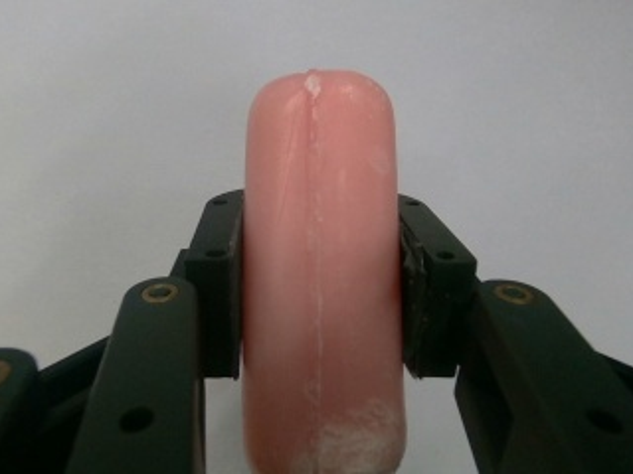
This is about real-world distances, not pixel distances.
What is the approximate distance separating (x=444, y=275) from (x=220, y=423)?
0.383ft

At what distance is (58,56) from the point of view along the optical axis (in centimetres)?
18.2

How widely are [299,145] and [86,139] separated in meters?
0.142

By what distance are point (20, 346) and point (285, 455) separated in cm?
13.3

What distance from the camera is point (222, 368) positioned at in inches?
3.17

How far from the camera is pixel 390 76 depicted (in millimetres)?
201

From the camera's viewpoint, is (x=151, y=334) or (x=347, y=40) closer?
(x=151, y=334)

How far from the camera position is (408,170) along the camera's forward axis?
0.191 metres

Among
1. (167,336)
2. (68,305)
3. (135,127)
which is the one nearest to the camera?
(167,336)

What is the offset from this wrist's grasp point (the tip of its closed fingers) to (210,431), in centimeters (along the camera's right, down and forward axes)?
(-3.6, 7.6, 4.6)

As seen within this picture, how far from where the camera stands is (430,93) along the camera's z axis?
0.661 ft

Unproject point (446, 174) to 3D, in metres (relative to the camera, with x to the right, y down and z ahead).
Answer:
(0.056, -0.027, 0.193)

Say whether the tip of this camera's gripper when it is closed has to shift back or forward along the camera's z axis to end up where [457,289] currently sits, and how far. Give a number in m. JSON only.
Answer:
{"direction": "back", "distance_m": 0.031}

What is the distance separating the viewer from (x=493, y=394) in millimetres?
71

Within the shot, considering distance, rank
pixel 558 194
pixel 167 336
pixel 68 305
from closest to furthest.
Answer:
pixel 167 336 < pixel 68 305 < pixel 558 194

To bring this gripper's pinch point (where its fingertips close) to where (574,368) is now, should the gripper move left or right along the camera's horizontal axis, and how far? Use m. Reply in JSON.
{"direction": "right", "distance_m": 0.038}

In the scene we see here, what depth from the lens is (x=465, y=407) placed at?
0.078 metres

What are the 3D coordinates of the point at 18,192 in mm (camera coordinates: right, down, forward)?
(-121, -18, 165)

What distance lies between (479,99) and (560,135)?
4.1 cm

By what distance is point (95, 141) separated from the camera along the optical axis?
0.575 ft

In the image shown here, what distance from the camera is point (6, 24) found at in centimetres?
18.2

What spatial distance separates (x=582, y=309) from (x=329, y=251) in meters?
0.161

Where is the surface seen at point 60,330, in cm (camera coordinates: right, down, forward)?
(-9.7, 3.6, 15.5)

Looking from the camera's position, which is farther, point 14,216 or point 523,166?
point 523,166

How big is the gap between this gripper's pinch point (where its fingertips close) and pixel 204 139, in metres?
0.095

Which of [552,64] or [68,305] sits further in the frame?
[552,64]

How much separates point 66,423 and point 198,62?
17.0cm
